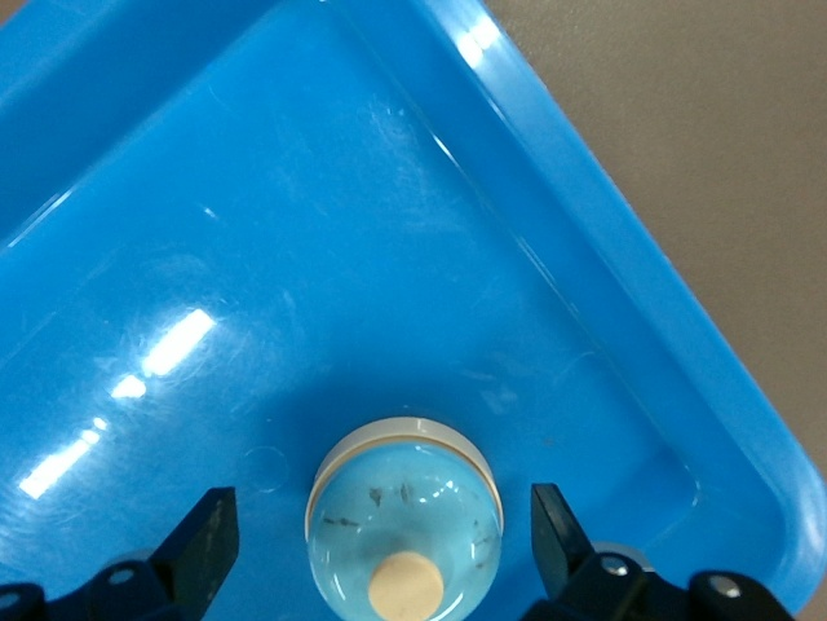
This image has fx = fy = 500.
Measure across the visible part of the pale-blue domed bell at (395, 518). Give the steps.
Actual span ≈ 6.0 cm
Edge pixels: (305, 518), (503, 518)
Apparent span = 503 − 305 = 198 px
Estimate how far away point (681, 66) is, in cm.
15.8
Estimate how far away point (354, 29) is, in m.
0.150
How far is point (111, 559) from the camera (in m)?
0.173
